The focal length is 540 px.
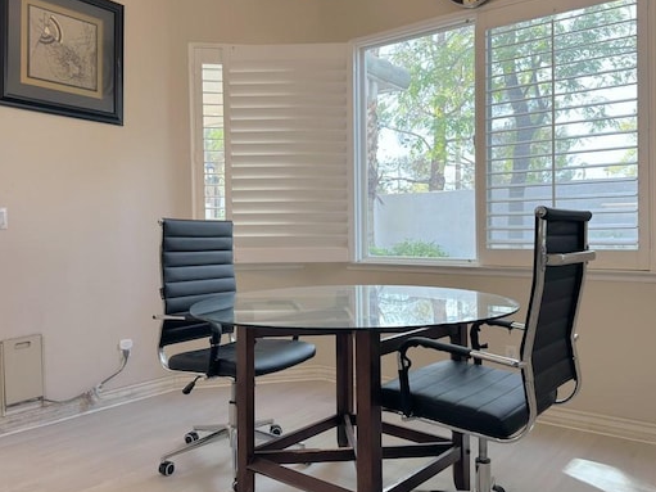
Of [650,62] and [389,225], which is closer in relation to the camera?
[650,62]

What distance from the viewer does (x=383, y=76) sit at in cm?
353

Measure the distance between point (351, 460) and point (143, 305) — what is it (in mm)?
1888

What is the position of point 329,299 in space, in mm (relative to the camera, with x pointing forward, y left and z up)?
(2262, -6, -223)

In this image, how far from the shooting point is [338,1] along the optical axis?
143 inches

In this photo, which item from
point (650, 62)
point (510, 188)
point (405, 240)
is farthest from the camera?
point (405, 240)

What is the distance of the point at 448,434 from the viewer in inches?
105

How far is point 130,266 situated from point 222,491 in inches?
66.6

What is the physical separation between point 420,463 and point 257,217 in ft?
6.22

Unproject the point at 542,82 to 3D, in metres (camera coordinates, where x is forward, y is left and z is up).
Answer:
(2.77, -1.12, 0.85)

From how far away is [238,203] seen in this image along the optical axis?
361 cm

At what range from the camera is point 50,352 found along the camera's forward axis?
3048mm

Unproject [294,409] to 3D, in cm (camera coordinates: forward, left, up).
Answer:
(312, 19, -93)

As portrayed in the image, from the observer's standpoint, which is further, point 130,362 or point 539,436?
point 130,362

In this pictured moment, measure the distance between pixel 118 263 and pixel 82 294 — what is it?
0.28 m

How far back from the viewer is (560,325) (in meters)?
1.68

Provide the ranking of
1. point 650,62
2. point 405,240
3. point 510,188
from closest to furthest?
point 650,62, point 510,188, point 405,240

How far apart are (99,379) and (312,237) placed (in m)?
1.54

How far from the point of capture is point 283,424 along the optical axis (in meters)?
2.88

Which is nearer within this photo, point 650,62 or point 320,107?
point 650,62

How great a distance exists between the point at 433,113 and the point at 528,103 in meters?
0.62

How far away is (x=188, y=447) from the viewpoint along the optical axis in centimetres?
238

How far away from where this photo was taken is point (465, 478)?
2.10 m
